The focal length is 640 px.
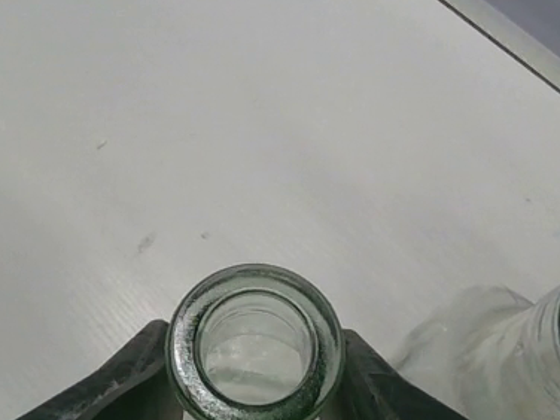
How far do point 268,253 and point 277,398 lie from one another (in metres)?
0.28

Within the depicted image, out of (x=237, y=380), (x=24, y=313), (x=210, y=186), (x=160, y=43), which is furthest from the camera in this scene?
(x=160, y=43)

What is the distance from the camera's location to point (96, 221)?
38.7 centimetres

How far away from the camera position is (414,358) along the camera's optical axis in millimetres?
359

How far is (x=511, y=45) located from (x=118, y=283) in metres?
0.31

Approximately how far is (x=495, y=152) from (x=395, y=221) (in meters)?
0.08

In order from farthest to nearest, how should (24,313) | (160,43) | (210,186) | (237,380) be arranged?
1. (160,43)
2. (210,186)
3. (24,313)
4. (237,380)

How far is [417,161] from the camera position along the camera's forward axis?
413mm

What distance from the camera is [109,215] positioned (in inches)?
15.34

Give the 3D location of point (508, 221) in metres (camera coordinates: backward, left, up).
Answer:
(-0.399, -0.140, -0.007)

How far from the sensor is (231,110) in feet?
1.38

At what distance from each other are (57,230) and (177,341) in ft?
1.00

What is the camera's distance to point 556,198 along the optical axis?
1.333 ft

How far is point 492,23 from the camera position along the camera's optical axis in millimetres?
463

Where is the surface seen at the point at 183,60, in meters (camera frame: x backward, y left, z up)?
(-0.436, 0.064, 0.099)

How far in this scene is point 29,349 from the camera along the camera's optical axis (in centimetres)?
35.5

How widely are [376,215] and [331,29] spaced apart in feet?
0.46

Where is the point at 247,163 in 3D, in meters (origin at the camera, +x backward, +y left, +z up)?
(-0.407, 0.020, 0.029)

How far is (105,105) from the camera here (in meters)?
0.42

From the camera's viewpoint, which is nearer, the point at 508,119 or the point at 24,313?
the point at 24,313

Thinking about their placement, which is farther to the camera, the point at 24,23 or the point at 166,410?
the point at 24,23
